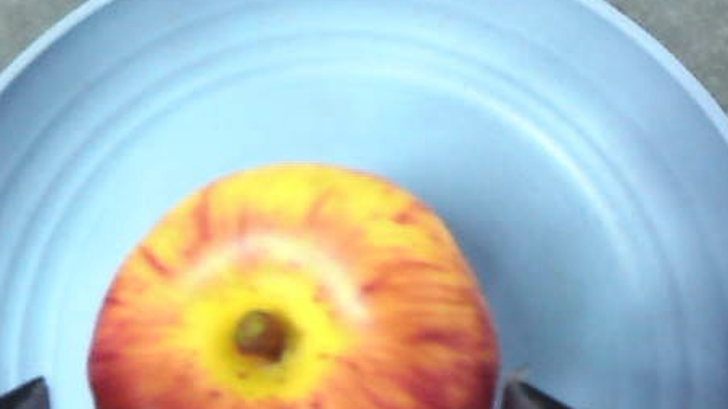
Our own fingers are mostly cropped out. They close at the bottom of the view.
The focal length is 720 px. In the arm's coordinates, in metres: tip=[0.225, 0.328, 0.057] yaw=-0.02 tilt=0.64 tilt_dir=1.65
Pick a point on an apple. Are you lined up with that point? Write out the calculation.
Apple: pixel (295, 364)
Where the gripper would land, going straight down: (282, 397)
Offset right in the picture ≈ 0.003 m
Offset up in the picture ≈ 0.002 m
Picture right, in the arm's axes = (cos(yaw), sin(yaw)) = (cos(-0.02), sin(-0.02)) = (1.000, -0.020)
Picture up, in the arm's axes = (-sin(yaw), cos(yaw)) = (0.020, 1.000)
Move = offset right · picture right + offset up · picture up = 0.003 · (1.000, -0.020) + 0.002 · (0.020, 1.000) = (0.003, 0.002) m
New position = tip + move = (0.225, 0.328) + (0.003, 0.002) = (0.228, 0.330) m
Distance to move = √(0.003² + 0.002²) = 0.004 m
Lined up (within 0.02 m)? 0.004 < 0.02, so yes
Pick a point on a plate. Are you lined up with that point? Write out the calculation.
Plate: pixel (595, 147)
Where the gripper would land, going straight down: (282, 397)
Offset right in the picture ≈ 0.072 m
Offset up in the picture ≈ 0.062 m
Picture right, in the arm's axes = (cos(yaw), sin(yaw)) = (cos(-0.02), sin(-0.02)) = (1.000, -0.020)
Picture up, in the arm's axes = (-sin(yaw), cos(yaw)) = (0.020, 1.000)
Move = offset right · picture right + offset up · picture up = 0.072 · (1.000, -0.020) + 0.062 · (0.020, 1.000) = (0.073, 0.061) m
New position = tip + move = (0.225, 0.328) + (0.073, 0.061) = (0.298, 0.389) m
Distance to move = √(0.073² + 0.061²) = 0.095 m
Lined up (within 0.02 m)? 0.095 ≥ 0.02, so no
